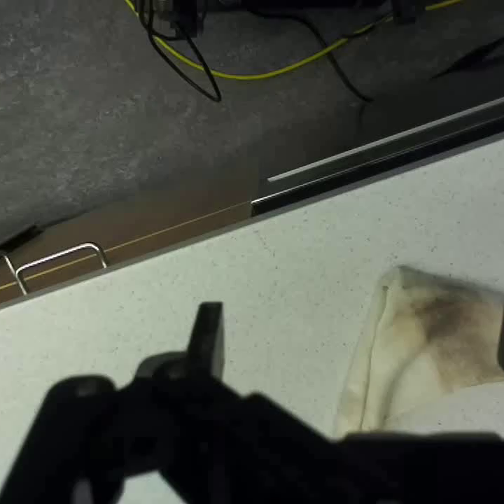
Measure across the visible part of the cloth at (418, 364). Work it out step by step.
Physical size ≈ 11.3 cm
Edge pixels: (357, 346), (480, 383)
Size in pixels = sqrt((480 - 357)^2 + (383 - 346)^2) = 128 px
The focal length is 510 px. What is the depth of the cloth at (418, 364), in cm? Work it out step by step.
Depth = focal length * physical size / size in pixels = 510 * 11.3 / 128 = 45.0 cm
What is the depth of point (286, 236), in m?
0.458
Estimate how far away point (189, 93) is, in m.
1.319
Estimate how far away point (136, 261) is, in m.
0.476
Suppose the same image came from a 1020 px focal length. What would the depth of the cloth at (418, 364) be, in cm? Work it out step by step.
Depth = focal length * physical size / size in pixels = 1020 * 11.3 / 128 = 90.0 cm
